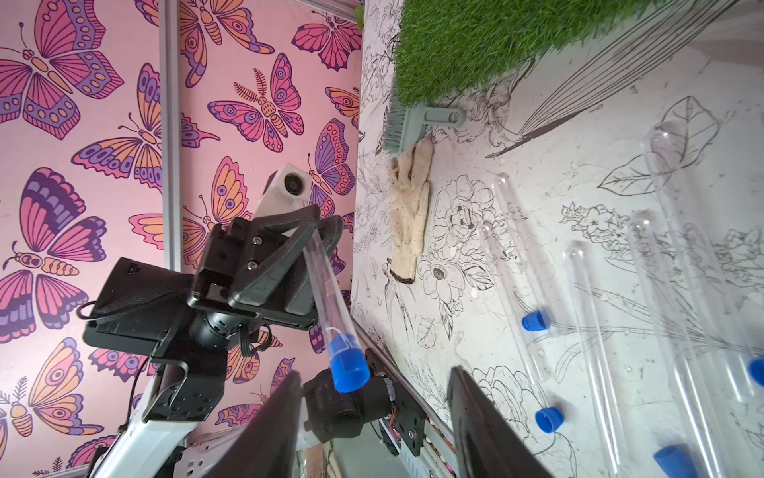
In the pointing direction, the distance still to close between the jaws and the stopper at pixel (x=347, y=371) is 0.015 meters.
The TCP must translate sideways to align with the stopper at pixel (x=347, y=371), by 0.013 meters left.
